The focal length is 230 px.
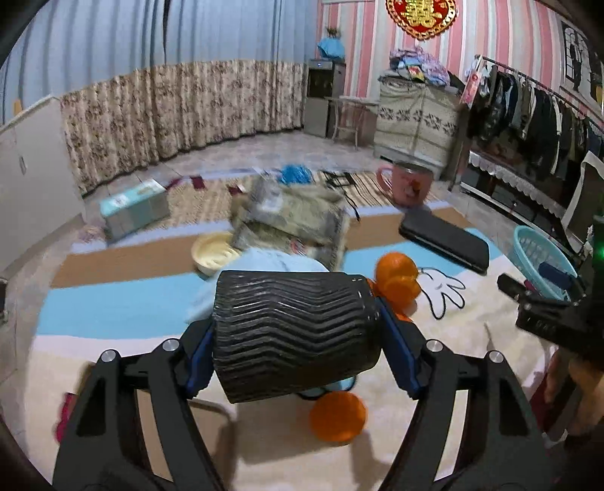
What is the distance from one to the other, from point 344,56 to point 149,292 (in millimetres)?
3195

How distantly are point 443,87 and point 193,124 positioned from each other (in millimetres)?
2383

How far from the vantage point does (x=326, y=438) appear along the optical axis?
11.1cm

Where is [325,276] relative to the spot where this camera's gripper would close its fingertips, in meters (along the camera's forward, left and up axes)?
(-0.017, -0.012, 0.017)

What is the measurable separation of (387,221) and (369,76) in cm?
276.3

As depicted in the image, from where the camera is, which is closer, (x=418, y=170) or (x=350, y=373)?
(x=350, y=373)

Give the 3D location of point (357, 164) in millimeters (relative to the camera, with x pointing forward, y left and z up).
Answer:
(1980, -501, 674)

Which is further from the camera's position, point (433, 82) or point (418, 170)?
point (433, 82)

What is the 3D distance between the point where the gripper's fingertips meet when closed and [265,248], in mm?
115

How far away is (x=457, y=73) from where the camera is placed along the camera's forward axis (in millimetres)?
1521

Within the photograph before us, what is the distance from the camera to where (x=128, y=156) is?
1604mm

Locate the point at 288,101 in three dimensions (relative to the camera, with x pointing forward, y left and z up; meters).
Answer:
(2.600, 0.163, 1.771)

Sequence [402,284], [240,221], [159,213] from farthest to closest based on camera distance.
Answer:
1. [159,213]
2. [240,221]
3. [402,284]

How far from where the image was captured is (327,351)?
0.088m

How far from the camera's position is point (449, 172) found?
1.953 meters

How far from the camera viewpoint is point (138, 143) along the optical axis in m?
1.618

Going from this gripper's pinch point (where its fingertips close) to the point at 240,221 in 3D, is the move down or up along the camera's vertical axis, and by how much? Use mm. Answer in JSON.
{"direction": "up", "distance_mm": 54}

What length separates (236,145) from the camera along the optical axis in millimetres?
2285

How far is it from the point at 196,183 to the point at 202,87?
2.141 m

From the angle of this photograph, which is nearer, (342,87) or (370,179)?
(370,179)

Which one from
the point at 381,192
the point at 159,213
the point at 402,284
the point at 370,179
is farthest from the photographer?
the point at 370,179

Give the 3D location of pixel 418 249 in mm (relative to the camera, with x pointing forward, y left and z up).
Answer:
(299, -164, -13)

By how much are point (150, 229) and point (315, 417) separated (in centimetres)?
32.1

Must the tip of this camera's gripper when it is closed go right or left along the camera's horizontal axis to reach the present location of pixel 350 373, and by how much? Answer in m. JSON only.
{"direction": "right", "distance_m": 0.023}

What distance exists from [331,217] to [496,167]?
2.154m

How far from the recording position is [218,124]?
219.1cm

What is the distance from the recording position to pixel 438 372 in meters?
0.057
